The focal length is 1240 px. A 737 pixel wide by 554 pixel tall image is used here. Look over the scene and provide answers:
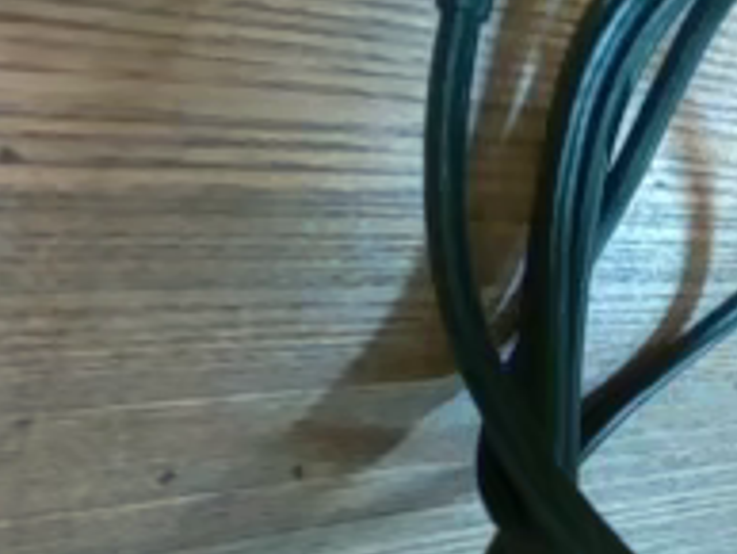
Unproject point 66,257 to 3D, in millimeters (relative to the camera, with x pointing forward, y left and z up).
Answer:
(179, 38, 2)

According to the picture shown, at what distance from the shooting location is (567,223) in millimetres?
200

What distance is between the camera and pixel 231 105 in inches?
7.29

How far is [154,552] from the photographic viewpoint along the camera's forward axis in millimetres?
193

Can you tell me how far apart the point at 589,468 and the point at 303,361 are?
66 millimetres

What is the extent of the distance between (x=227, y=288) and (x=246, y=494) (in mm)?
33

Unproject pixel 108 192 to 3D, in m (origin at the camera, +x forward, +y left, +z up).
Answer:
(0.180, 0.033, 0.011)

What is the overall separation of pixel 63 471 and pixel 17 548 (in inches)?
0.46

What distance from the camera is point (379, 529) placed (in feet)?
0.699

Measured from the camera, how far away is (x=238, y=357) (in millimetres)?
194

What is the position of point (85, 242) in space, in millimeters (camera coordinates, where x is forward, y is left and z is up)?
(180, 36, 4)

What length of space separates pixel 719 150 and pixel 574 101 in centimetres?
5.1

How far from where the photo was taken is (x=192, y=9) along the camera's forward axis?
0.180 metres

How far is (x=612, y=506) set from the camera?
23.9 centimetres

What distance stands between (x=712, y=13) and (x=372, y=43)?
0.057 metres

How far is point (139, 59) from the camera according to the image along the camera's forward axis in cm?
17.8

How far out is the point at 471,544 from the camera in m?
0.224

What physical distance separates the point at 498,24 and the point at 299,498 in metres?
0.083
